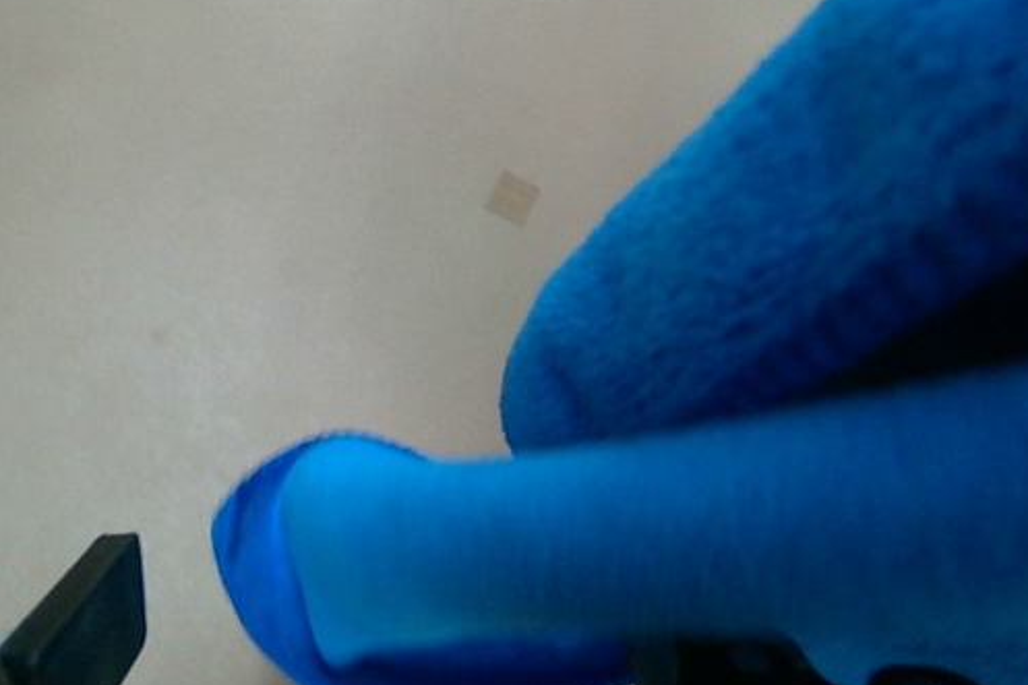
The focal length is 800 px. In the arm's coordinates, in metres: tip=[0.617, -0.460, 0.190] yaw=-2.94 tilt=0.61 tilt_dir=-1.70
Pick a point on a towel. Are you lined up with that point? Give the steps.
Towel: pixel (797, 383)
Spot straight below the gripper: (384, 546)
Error right in the picture ≈ 0.040 m
Error up in the picture ≈ 0.009 m
Picture right, in the arm's axes = (cos(yaw), sin(yaw)) = (cos(-2.94), sin(-2.94)) = (-0.980, -0.200)
Picture up, in the arm's axes = (-sin(yaw), cos(yaw)) = (0.200, -0.980)
Move = error right * picture right + error up * picture up = 0.040 * (-0.980, -0.200) + 0.009 * (0.200, -0.980) = (-0.037, -0.017) m
Target = tip + move = (0.617, -0.460) + (-0.037, -0.017) = (0.580, -0.477) m
Distance to move = sqrt((-0.037)^2 + (-0.017)^2) = 0.041 m
Lined up (within 0.02 m)? 0.041 >= 0.02, so no
